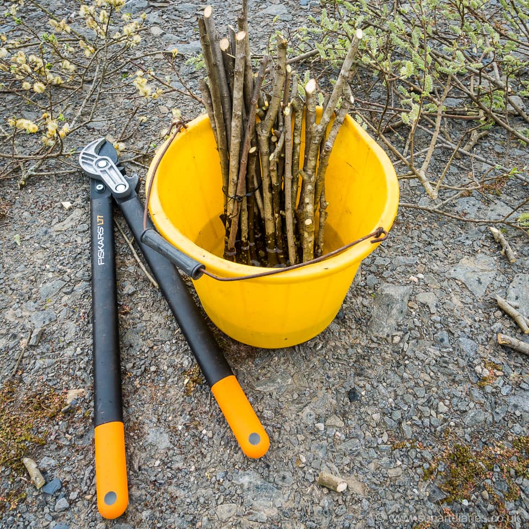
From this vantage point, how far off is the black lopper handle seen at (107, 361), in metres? Looks like 0.765 m.
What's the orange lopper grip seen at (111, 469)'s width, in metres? That'd be about 0.037 m.
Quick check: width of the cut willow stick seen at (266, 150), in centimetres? About 1.3 cm across.
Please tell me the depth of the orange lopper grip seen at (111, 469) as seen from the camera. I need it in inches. Depth: 26.8 in.
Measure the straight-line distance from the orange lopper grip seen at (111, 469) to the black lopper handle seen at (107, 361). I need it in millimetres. That's roughly 144 mm.
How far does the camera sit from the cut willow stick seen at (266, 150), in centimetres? It's 74.2 cm away.
